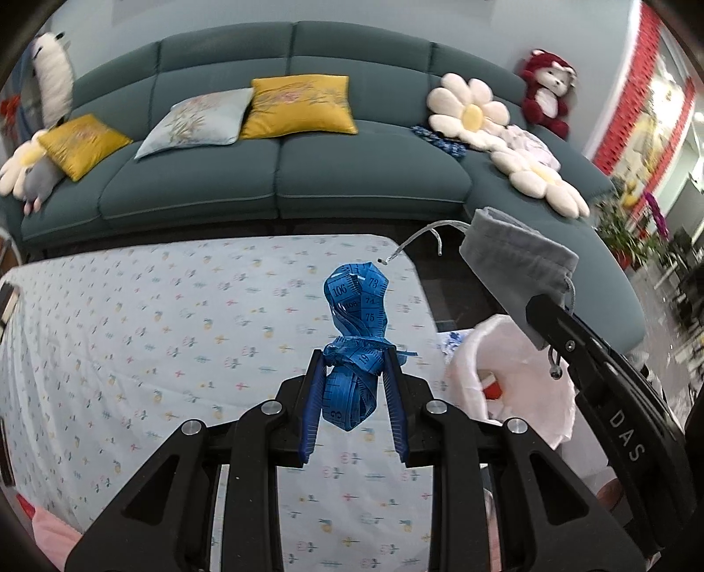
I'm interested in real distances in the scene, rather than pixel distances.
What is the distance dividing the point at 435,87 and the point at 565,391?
1425 mm

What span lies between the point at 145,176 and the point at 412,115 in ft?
3.896

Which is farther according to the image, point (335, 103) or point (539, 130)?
point (539, 130)

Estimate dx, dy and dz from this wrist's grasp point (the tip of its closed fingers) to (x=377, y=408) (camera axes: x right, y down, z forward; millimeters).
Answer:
(31, 124, 193)

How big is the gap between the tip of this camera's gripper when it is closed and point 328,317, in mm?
272

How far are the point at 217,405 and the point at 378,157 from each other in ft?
2.748

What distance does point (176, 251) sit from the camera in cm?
43.6

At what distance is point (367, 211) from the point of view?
2.981 ft

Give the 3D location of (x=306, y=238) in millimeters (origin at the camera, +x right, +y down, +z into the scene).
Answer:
(-88, -88, 496)

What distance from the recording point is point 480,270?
142mm

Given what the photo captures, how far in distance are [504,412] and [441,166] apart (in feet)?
2.687

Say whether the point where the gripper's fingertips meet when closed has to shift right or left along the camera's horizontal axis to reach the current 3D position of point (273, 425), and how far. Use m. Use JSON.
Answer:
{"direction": "left", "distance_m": 0.024}

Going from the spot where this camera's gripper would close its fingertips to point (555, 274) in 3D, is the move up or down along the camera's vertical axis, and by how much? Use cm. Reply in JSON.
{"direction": "up", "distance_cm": 4.1}

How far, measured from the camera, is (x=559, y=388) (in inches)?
14.49

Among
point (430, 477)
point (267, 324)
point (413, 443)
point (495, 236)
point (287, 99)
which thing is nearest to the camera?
point (413, 443)

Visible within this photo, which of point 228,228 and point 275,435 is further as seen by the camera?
point 228,228

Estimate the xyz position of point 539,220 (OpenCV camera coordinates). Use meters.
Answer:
(0.629, -0.221, 0.742)

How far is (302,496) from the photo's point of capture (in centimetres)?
24.1

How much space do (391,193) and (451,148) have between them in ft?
1.328

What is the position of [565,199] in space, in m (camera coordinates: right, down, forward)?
(0.794, -0.323, 0.744)

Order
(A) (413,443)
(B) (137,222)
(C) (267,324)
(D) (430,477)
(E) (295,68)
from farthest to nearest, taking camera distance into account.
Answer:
(E) (295,68), (B) (137,222), (C) (267,324), (D) (430,477), (A) (413,443)

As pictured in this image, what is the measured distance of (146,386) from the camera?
0.923 ft

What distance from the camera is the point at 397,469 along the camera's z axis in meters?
0.276

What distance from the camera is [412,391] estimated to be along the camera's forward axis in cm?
8.7

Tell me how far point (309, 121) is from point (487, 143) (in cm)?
85.1

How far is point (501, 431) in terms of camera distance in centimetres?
6.3

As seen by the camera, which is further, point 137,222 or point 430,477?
point 137,222
